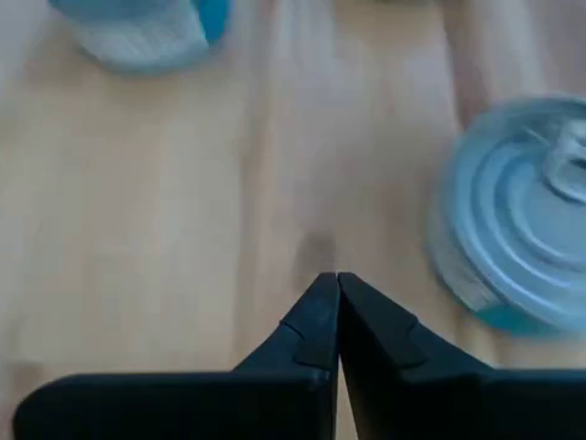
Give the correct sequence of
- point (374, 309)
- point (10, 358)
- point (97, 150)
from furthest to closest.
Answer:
point (97, 150) > point (10, 358) > point (374, 309)

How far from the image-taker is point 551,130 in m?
0.139

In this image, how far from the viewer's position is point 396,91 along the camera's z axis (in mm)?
187

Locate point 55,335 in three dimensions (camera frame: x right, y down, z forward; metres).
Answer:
(-0.089, 0.043, 0.150)

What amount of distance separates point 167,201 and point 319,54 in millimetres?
103

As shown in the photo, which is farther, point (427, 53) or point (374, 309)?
point (427, 53)

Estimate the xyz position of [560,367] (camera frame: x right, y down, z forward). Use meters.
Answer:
(0.096, 0.053, 0.137)

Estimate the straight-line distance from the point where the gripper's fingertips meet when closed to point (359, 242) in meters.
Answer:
0.053

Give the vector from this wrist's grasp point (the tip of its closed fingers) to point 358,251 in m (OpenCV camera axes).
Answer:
(0.012, -0.007, 0.049)

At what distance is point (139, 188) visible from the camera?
6.79 inches

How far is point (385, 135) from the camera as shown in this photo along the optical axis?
0.178m

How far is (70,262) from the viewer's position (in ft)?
0.528

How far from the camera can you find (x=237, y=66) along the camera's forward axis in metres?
0.197

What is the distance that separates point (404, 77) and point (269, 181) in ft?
0.278

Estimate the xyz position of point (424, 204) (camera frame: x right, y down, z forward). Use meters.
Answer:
(0.055, -0.006, 0.164)

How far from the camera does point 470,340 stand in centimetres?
14.2

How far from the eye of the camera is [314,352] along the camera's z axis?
63 millimetres

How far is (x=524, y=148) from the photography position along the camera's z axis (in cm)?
13.9

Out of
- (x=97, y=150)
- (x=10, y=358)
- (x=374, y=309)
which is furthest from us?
(x=97, y=150)

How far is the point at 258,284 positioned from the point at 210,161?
0.059m

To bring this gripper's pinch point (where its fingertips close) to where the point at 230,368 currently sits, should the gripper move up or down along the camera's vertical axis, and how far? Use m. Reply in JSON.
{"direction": "down", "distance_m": 0.034}

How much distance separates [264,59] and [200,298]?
12.1 cm

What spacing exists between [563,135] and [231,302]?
5.29 inches

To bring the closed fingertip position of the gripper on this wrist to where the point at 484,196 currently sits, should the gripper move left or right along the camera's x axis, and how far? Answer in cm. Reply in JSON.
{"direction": "right", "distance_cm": 5.1}

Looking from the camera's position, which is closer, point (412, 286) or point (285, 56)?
point (412, 286)

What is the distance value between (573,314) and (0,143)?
23.9cm

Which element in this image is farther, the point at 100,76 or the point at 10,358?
the point at 100,76
